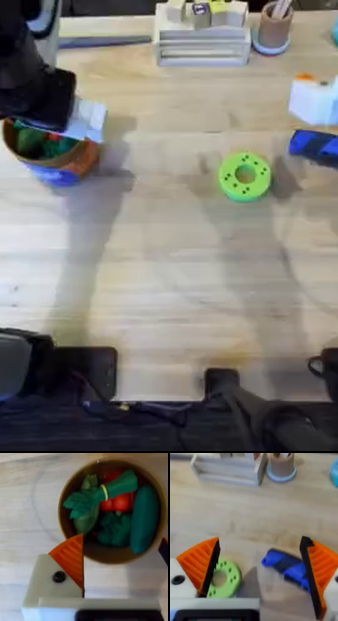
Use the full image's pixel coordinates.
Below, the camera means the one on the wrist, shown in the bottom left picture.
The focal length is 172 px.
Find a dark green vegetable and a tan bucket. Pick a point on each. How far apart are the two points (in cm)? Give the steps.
Dark green vegetable: at (144, 517), depth: about 21.4 cm
Tan bucket: at (111, 510), depth: about 24.9 cm
Offset across the image: about 3.7 cm
Depth offset = 24.9 - 21.4 = 3.5 cm
Distance = sqrt(offset across the image^2 + depth offset^2) = sqrt(3.7^2 + 3.5^2) = 5.1 cm
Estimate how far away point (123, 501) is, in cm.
23.2
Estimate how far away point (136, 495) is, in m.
0.226
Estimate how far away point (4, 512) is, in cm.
36.5
